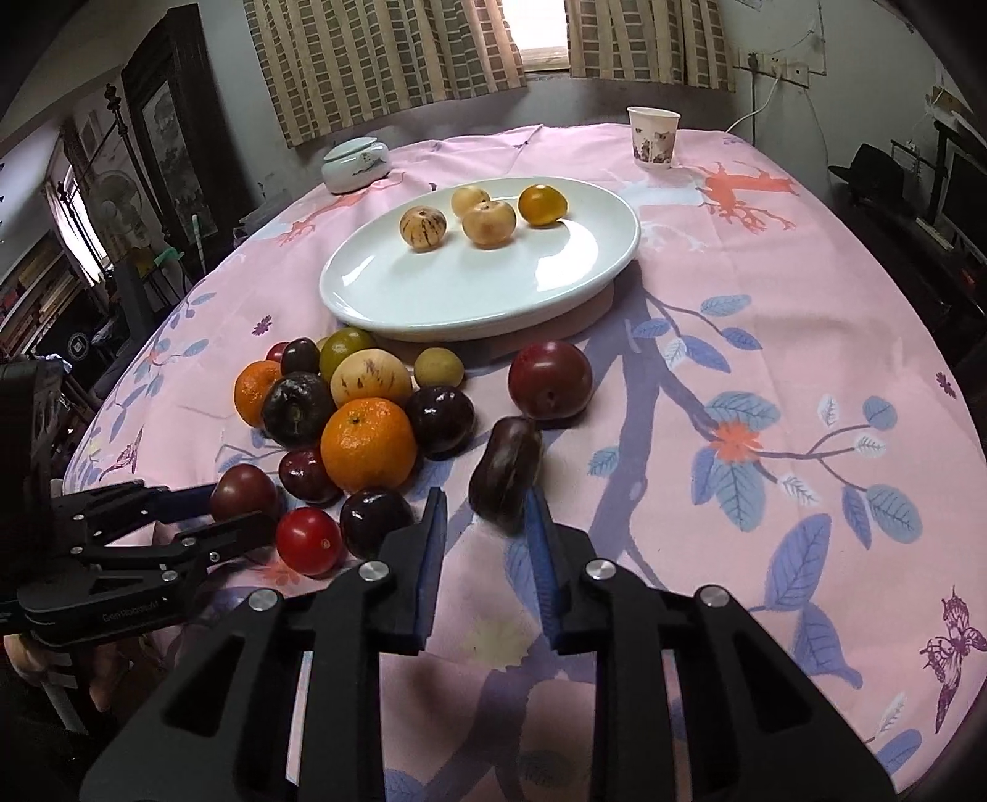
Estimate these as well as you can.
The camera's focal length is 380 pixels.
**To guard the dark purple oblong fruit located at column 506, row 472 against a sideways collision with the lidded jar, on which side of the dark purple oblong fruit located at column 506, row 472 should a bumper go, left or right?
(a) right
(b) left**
b

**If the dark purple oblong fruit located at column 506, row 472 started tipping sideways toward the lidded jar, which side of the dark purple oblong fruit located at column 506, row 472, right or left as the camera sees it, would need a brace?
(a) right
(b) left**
b

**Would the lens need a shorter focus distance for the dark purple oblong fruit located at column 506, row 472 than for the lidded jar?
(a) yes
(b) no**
a

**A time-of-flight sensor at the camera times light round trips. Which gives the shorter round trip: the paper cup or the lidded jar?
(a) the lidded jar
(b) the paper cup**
b

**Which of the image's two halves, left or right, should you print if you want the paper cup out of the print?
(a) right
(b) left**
b

